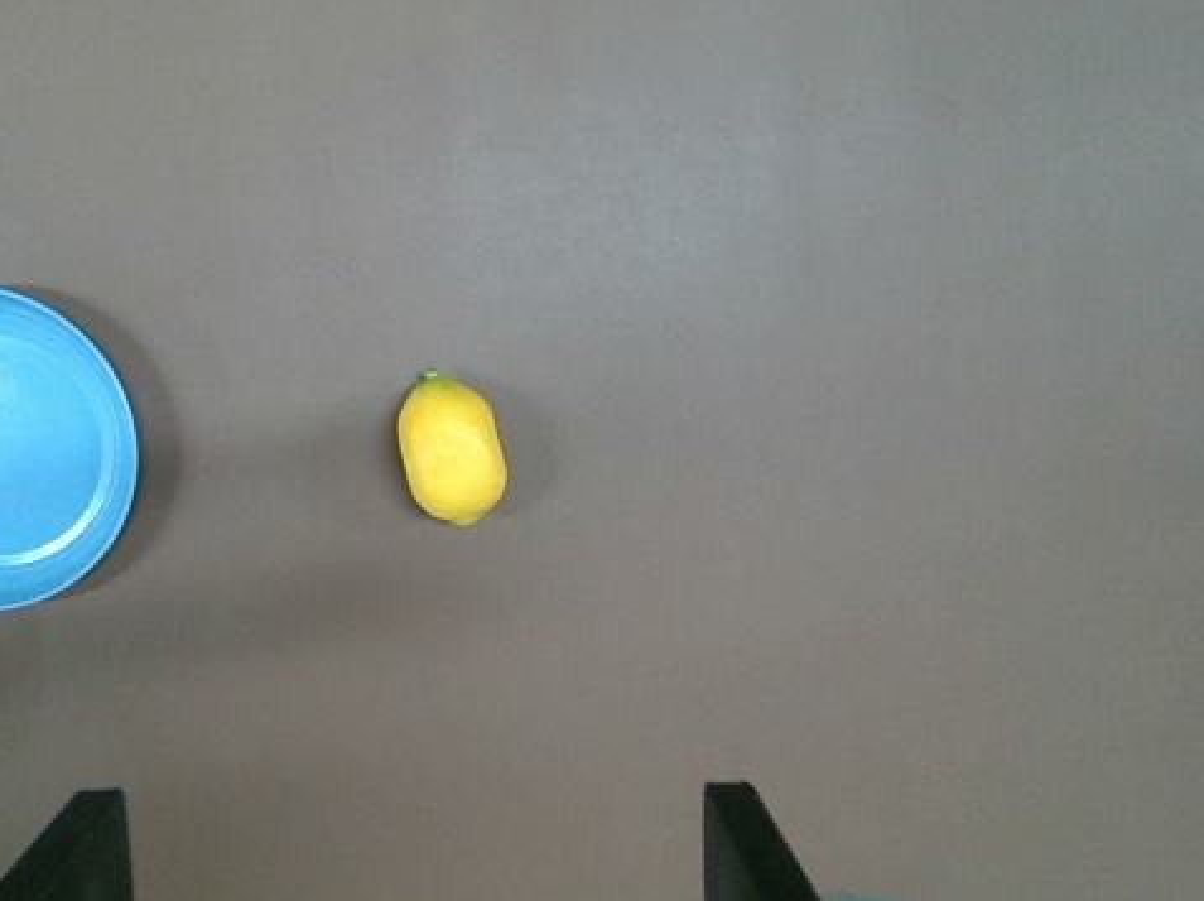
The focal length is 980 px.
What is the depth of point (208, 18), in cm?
58.0
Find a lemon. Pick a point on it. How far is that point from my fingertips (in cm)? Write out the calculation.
Where the fingertips would meet: at (418, 798), depth ≈ 16.4 cm
Lemon: at (453, 453), depth ≈ 55.6 cm
Forward = object depth - fingertip depth = 55.6 - 16.4 = 39.2 cm
Right of the fingertips ≈ -0.6 cm
Down from the fingertips ≈ -5.4 cm
Straight-line distance = sqrt(forward^2 + right^2 + down^2) = sqrt(39.2^2 + (-0.6)^2 + (-5.4)^2) = 39.6 cm
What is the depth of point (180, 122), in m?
0.587
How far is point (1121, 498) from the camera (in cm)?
63.0
